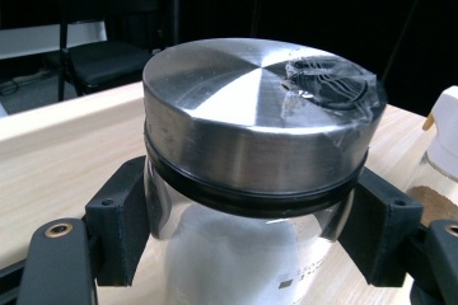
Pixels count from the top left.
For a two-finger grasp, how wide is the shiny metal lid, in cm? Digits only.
4.8
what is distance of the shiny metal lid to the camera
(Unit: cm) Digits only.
5.4
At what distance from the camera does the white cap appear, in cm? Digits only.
20.7
